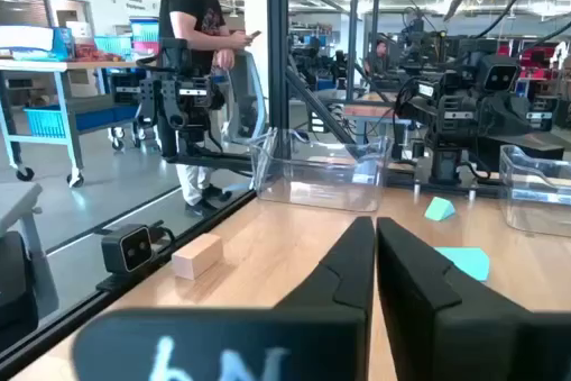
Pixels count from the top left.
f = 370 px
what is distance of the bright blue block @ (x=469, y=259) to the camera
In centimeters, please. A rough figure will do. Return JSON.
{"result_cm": 45}
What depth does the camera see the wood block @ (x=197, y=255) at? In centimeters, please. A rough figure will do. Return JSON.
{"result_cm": 45}
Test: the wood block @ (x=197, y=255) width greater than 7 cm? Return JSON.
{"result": false}
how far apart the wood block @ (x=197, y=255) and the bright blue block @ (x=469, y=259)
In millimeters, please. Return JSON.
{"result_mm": 337}
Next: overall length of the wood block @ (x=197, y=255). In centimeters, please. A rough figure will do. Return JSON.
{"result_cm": 7}
